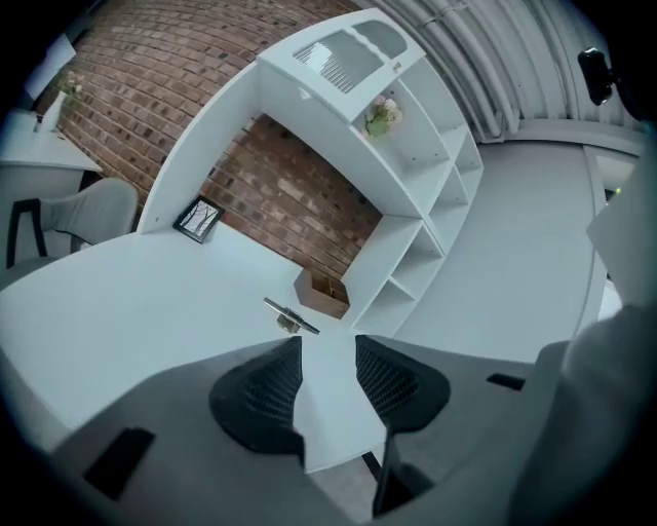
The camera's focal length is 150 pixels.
which is nearer, the spot at pixel (343, 387) or the spot at pixel (302, 166)
the spot at pixel (343, 387)
Depth of the spot at pixel (409, 187) from the viewer? No need to be exact.
632 mm
How far is the spot at pixel (238, 137) from the spot at pixel (373, 331)? No need to be exact.
1083 mm
Which lies at the greater depth: the spot at pixel (373, 331) or the spot at pixel (238, 137)?
the spot at pixel (373, 331)
Which is the more distant of the spot at pixel (386, 391) and the spot at pixel (386, 208)?
the spot at pixel (386, 208)
